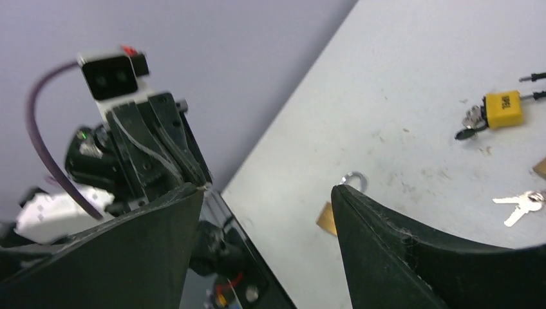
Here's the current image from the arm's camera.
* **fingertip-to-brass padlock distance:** 36 centimeters
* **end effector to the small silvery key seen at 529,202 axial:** 8 centimeters
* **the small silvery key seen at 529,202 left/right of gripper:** right
